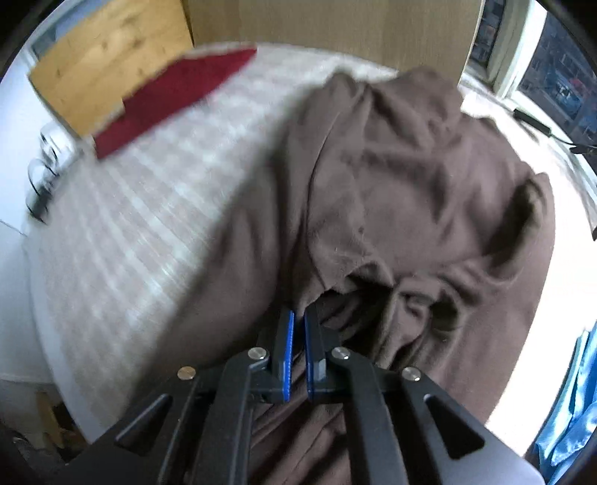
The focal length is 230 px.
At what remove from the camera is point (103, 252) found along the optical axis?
0.531ft

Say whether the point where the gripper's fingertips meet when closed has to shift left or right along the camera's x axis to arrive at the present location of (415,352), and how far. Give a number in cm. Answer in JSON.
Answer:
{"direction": "right", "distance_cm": 6.4}

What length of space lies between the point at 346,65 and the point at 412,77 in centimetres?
8.9

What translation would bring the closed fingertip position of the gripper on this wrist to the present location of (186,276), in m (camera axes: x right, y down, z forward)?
(-0.082, -0.017, 0.022)

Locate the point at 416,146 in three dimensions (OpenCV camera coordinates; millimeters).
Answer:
(90, -79, 146)

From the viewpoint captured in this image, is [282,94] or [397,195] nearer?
[397,195]

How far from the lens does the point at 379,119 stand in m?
0.159

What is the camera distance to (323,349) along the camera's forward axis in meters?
0.076

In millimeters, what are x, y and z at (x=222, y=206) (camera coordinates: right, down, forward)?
(-58, -33, 165)

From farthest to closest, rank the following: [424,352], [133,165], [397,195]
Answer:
[133,165]
[397,195]
[424,352]

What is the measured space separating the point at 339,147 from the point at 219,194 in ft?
0.316

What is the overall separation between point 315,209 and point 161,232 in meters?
0.127

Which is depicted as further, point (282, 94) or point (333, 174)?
point (282, 94)

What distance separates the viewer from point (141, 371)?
131 mm

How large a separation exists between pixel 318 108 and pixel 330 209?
0.097 metres

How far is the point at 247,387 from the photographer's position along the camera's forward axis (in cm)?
5.7

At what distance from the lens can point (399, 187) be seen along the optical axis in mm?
142

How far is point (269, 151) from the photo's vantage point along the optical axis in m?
0.177

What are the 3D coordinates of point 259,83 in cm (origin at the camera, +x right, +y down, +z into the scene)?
(-4.4, -18.9, 20.8)

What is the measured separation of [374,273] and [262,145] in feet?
0.460

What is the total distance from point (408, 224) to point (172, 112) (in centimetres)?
27.8

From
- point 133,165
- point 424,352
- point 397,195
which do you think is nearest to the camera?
point 424,352

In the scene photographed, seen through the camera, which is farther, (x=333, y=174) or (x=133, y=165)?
(x=133, y=165)

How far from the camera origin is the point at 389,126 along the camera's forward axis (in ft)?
0.513

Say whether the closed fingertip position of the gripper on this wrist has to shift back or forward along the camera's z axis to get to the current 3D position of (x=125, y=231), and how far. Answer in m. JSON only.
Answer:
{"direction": "forward", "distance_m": 0.036}

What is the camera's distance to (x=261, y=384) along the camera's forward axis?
6.2 cm

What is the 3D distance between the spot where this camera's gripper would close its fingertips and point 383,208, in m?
0.081
